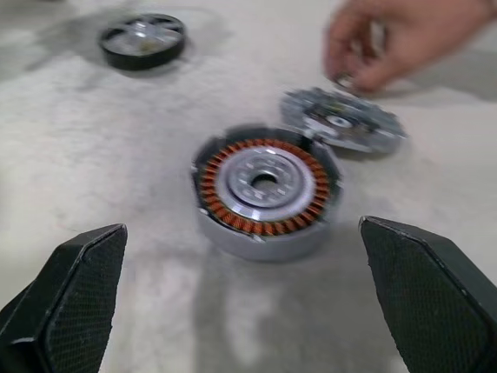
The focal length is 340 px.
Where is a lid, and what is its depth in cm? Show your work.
Pixel: (343, 119)
Opposite edges: (281, 107), (404, 132)
Span in the image = √((404 - 281)² + (132 - 107)²) = 126 px
True span ≈ 8.5 cm
Depth = focal length × true span / span in the image = 340 × 8.5 / 126 = 22.9 cm
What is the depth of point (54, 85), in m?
0.34
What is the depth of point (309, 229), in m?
0.18
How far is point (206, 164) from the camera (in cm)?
21.5
